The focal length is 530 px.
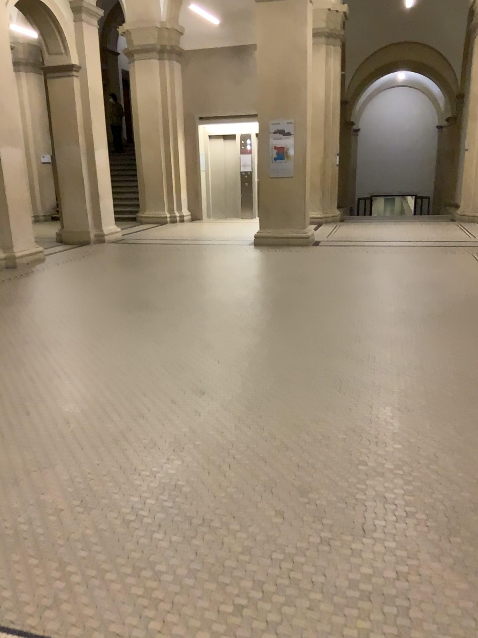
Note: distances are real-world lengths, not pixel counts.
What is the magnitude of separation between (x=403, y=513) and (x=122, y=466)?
4.27 feet

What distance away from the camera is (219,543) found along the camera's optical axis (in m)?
2.02

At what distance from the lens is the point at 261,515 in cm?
217

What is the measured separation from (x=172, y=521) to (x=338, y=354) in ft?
7.02

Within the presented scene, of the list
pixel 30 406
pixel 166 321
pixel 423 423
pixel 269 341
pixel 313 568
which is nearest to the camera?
pixel 313 568

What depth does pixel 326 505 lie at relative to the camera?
2.22 meters

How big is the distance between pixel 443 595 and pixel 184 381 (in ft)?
6.96

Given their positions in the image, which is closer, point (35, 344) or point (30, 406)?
point (30, 406)

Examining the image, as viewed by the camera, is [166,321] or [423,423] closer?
[423,423]

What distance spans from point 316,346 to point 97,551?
250 centimetres

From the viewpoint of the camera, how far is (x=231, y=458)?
2.61 meters

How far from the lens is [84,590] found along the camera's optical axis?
1.81 m

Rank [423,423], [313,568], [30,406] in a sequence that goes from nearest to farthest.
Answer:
[313,568], [423,423], [30,406]

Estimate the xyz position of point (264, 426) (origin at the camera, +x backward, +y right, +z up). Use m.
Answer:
(-2.92, 0.14, -0.63)

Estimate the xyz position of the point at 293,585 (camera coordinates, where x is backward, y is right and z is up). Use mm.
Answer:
(-1807, 190, -932)

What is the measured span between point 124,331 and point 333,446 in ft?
8.09

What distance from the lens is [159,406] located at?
319cm

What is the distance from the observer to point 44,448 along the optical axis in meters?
2.74

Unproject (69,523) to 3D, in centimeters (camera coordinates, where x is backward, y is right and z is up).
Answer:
(-216, -68, -86)

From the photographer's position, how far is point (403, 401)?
317 cm

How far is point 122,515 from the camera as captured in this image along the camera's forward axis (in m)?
2.19

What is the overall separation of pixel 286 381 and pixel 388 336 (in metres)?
1.22

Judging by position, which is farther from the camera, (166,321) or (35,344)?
(166,321)
